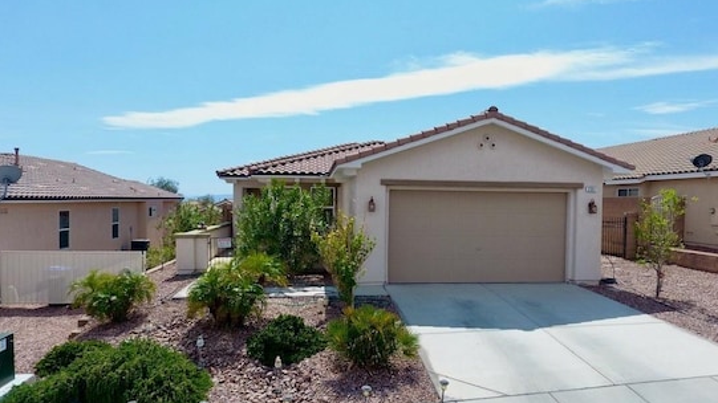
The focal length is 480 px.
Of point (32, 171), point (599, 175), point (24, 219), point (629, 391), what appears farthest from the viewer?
point (32, 171)

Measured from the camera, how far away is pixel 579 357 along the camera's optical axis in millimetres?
7809

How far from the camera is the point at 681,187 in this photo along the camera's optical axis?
1974cm

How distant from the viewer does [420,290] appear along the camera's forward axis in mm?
12239

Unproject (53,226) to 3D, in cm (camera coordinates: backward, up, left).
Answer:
(-1743, -87, 1069)

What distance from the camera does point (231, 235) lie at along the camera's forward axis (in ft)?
68.4

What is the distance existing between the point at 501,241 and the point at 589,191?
9.15ft

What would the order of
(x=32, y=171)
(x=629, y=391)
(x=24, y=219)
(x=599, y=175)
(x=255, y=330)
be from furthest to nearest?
(x=32, y=171)
(x=24, y=219)
(x=599, y=175)
(x=255, y=330)
(x=629, y=391)

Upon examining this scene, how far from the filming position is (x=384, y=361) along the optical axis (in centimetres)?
732

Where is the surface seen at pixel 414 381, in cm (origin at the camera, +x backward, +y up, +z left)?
(-708, -267, -83)

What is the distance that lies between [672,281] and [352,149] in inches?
477

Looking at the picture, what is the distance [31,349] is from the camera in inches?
359

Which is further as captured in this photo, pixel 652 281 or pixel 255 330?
pixel 652 281

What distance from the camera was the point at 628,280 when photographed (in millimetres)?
13892

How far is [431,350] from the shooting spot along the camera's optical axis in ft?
26.6

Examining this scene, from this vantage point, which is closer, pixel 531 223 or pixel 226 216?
pixel 531 223

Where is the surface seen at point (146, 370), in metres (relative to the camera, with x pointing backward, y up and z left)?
(-6.81, -2.36, 2.95)

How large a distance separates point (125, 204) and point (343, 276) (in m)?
18.0

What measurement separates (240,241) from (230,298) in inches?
192

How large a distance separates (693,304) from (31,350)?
46.3 ft

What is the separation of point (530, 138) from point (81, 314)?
468 inches

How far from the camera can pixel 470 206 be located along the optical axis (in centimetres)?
1313

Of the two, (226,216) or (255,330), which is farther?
(226,216)
